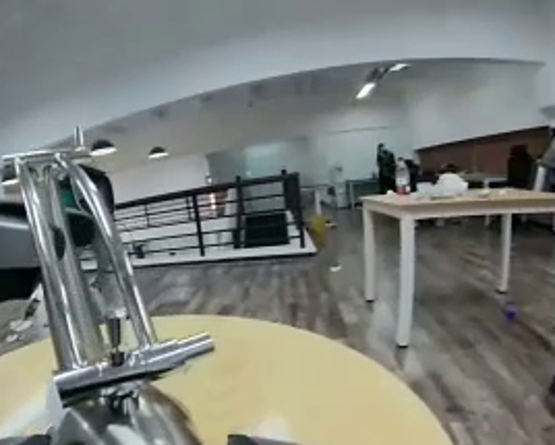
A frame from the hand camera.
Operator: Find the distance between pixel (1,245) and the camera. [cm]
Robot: 13.6
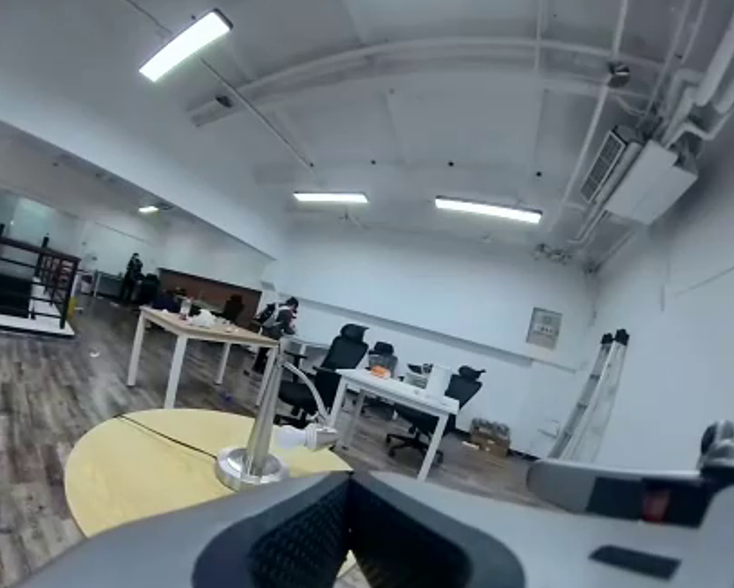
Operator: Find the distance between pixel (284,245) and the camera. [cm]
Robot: 581.8
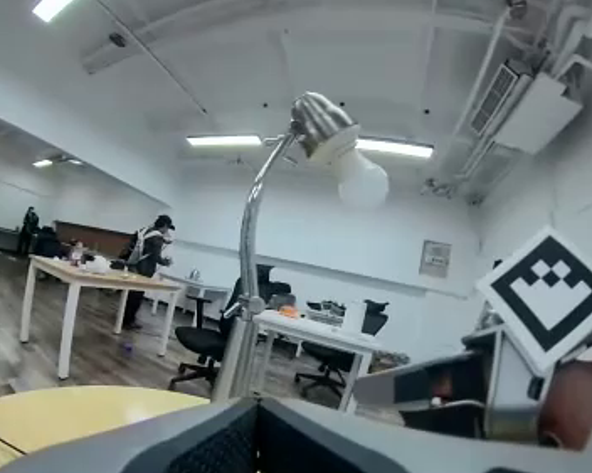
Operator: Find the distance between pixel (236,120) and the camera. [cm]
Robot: 390.9
